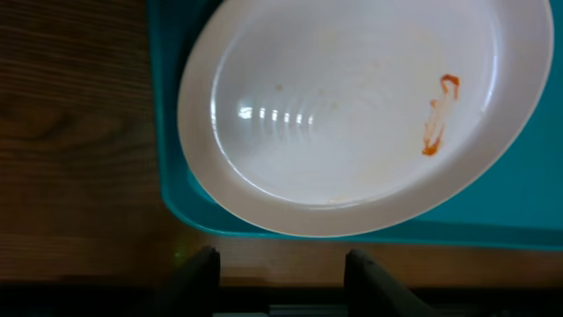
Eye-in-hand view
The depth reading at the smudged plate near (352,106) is 162 millimetres.
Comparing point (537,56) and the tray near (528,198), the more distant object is the tray near (528,198).
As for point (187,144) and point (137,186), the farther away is point (137,186).
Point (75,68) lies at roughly 137 millimetres from the camera.
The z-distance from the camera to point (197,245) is 245 millimetres.
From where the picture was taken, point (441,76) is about 154 millimetres away.
